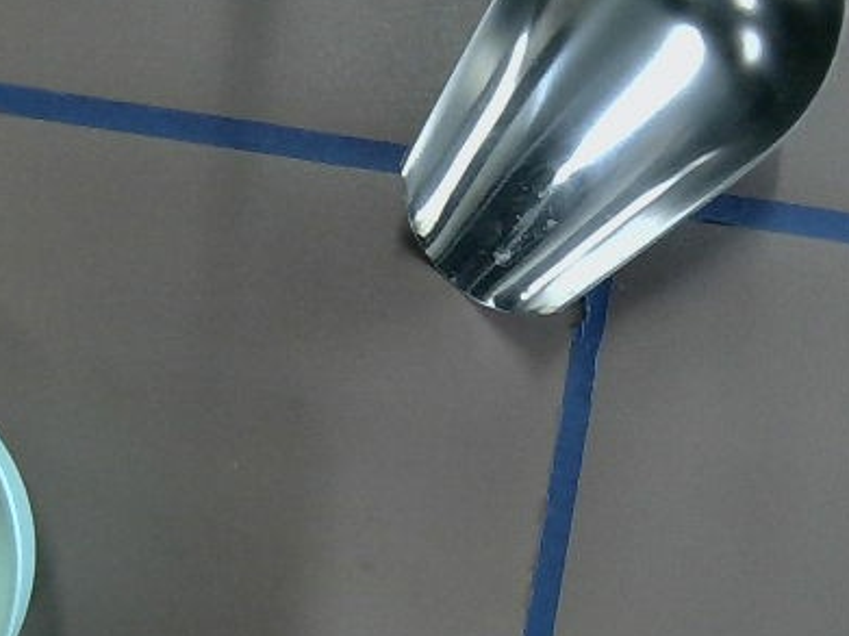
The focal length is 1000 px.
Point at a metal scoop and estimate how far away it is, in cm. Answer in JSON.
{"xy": [622, 81], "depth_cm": 31.4}
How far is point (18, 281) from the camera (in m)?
0.34
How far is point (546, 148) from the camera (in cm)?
31.8
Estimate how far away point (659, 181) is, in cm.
31.4
